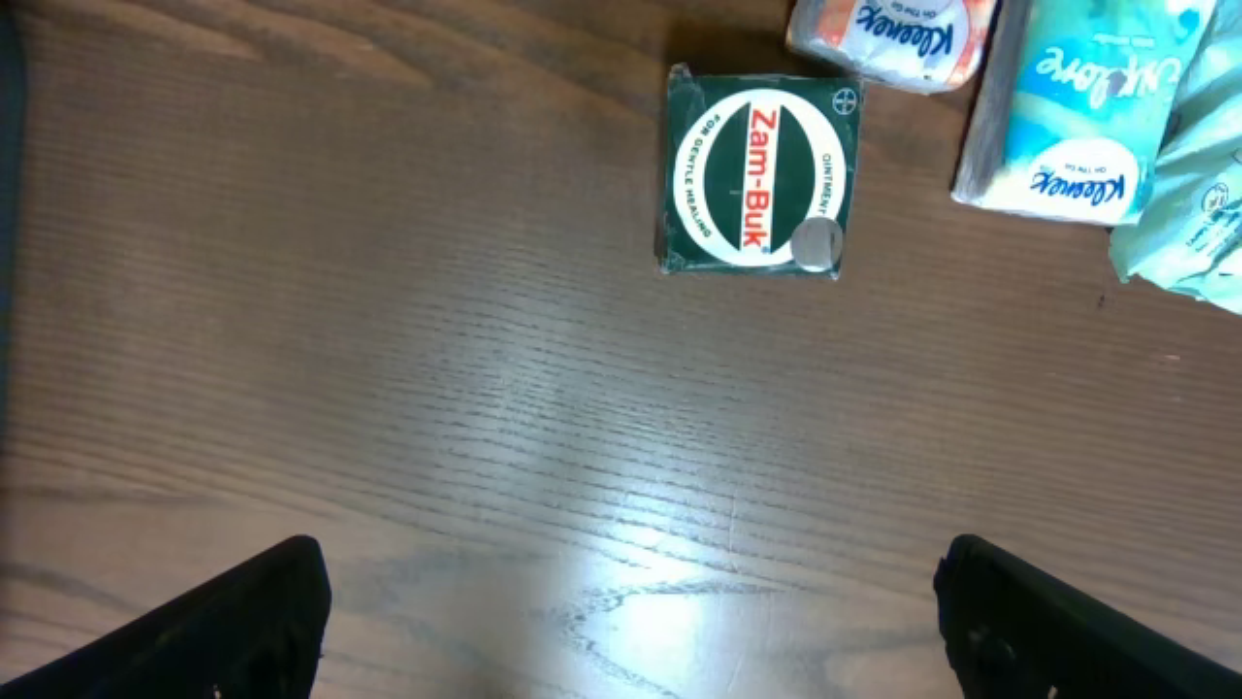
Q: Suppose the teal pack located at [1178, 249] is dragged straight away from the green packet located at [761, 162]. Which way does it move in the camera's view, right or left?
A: Right.
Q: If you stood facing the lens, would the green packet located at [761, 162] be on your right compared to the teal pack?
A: Yes.
